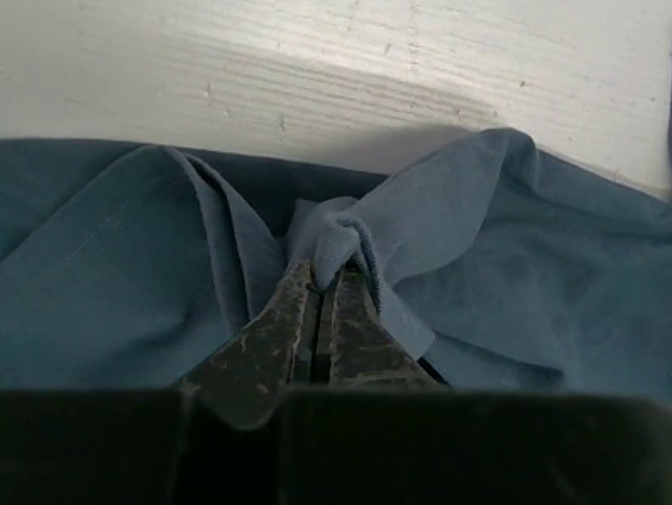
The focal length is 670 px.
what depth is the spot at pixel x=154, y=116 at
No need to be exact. 26 centimeters, roughly.
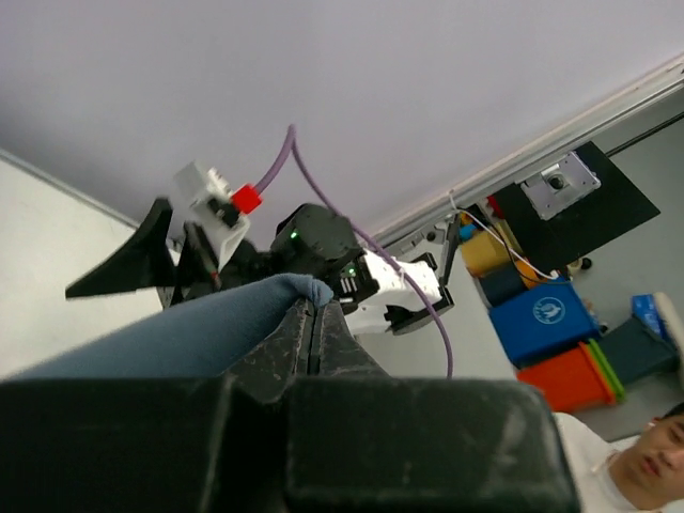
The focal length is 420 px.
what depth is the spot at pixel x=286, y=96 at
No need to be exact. 64 centimeters, roughly.
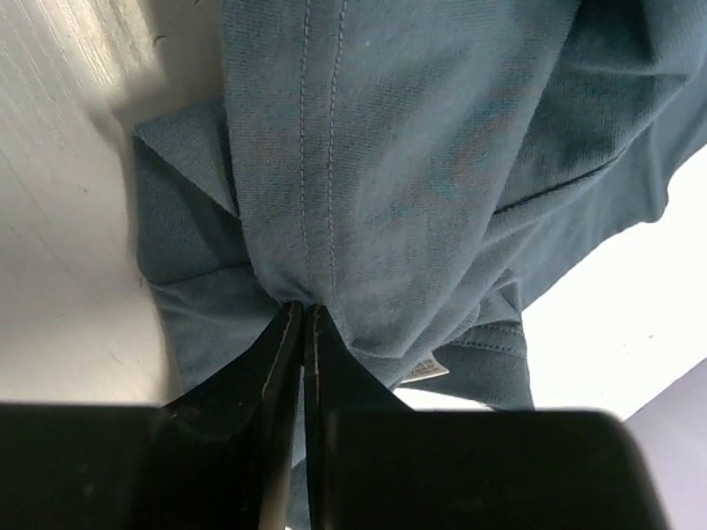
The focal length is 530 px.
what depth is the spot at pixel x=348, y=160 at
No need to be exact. 11 centimeters, roughly.
